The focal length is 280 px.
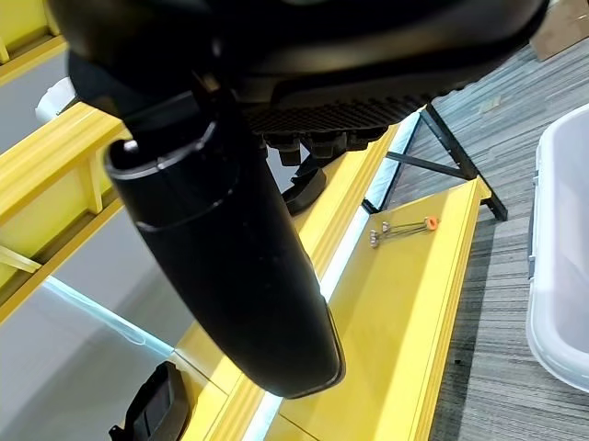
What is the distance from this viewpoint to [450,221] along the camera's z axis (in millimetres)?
849

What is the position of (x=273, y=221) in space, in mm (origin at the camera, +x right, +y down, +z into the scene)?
(-5, -1, 70)

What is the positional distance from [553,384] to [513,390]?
0.275 ft

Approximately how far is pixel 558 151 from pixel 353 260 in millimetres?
699

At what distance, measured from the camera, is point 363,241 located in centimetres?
110.7

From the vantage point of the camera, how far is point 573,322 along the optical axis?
27.7 cm

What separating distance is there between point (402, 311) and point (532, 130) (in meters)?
1.04

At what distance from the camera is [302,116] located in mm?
66

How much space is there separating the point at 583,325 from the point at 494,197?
30.85 inches

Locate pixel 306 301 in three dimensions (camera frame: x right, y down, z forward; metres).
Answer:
(0.004, 0.021, 0.080)

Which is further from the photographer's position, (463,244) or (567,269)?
(463,244)

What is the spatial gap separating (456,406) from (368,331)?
27.9 centimetres

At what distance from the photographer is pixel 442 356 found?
631mm

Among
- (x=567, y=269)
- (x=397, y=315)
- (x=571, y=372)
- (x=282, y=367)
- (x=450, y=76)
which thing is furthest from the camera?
(x=397, y=315)

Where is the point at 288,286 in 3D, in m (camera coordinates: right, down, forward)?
(-0.001, 0.016, 0.075)

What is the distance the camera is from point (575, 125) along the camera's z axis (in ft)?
1.45

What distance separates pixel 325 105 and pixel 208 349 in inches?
23.43

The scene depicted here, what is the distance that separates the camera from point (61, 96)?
382 mm

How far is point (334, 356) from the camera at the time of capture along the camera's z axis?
94mm

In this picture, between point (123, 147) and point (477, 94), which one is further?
point (477, 94)

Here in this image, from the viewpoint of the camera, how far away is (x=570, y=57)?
50.69 inches

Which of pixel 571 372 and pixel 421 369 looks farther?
pixel 421 369

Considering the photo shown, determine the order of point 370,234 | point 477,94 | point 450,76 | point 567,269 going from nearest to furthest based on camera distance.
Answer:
point 450,76 < point 567,269 < point 370,234 < point 477,94
